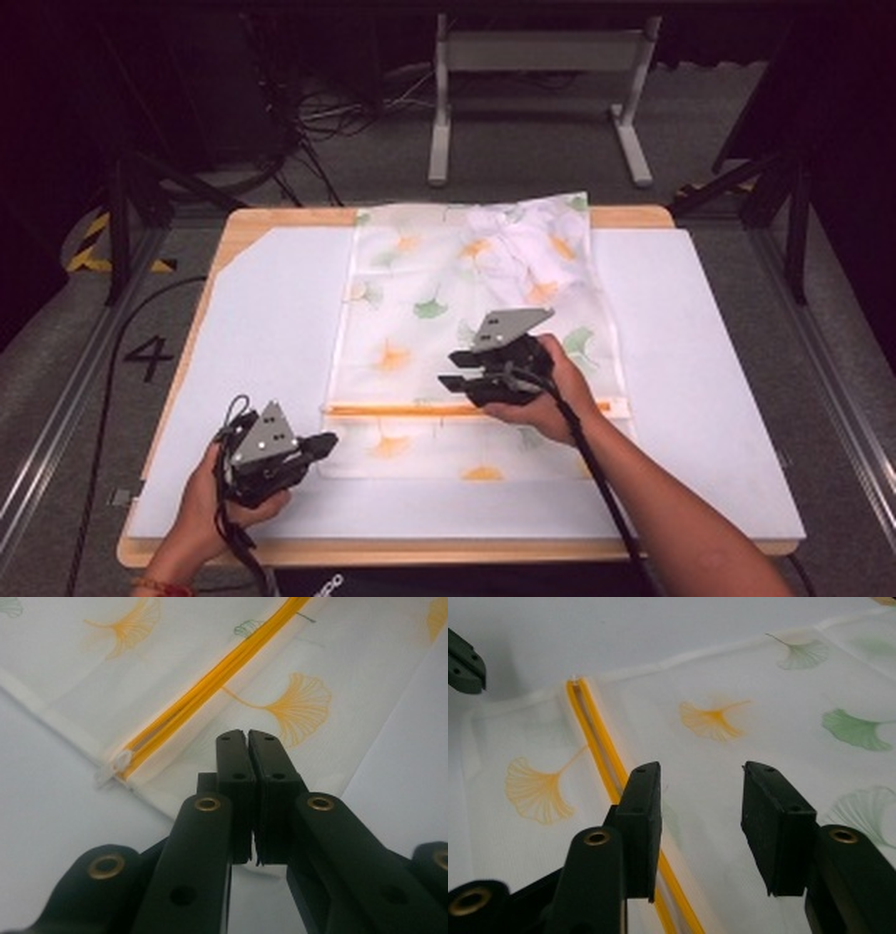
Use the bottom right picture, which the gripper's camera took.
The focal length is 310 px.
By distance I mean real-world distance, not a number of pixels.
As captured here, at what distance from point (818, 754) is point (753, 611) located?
192mm

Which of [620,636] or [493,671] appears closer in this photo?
[493,671]

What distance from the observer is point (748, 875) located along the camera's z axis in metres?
0.168

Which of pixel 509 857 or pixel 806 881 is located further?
pixel 509 857

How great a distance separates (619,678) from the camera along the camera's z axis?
0.254 metres

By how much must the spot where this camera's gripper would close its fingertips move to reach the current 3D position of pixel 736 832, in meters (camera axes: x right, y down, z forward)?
(0.028, 0.033, 0.069)

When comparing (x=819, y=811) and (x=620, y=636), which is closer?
(x=819, y=811)

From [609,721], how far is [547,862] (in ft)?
0.351

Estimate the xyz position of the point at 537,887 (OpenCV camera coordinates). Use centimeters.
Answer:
(-2.8, 2.5, 6.4)

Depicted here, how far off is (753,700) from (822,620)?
15.9cm

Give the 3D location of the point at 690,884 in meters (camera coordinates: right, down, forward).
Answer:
(0.010, 0.064, 0.164)

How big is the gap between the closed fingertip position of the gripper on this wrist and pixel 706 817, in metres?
0.078

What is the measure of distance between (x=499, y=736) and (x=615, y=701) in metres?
0.086

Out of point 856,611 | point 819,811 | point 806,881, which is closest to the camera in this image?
point 806,881

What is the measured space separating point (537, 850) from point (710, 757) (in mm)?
122

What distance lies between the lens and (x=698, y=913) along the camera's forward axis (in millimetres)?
156

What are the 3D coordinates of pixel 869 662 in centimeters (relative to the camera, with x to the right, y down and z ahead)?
(18.6, -9.7, 28.0)

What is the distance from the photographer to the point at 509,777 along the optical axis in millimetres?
197

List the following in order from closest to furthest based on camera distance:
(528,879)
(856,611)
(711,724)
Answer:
1. (528,879)
2. (711,724)
3. (856,611)

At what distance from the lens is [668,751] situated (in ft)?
0.695

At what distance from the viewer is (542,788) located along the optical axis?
0.635 ft

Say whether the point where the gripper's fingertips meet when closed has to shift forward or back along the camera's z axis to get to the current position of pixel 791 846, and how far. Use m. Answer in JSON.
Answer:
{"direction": "back", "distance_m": 0.040}

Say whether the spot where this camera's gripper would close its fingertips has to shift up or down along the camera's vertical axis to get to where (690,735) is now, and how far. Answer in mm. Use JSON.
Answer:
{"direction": "up", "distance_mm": 28}

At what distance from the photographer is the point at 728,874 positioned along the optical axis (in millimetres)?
168

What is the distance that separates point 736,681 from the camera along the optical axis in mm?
256

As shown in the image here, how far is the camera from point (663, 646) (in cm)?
28.1

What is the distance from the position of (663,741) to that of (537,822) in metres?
0.096
